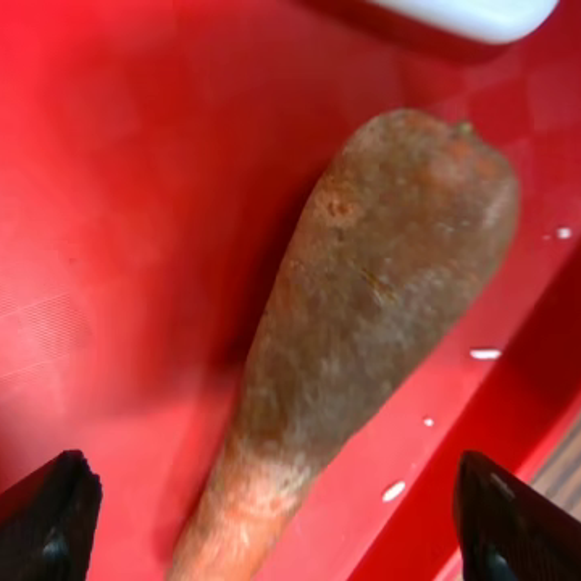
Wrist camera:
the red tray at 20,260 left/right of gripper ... left
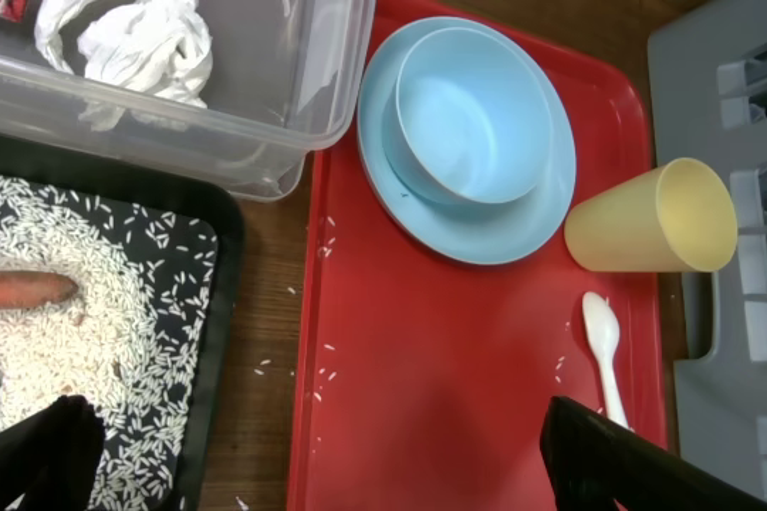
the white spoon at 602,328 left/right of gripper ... right
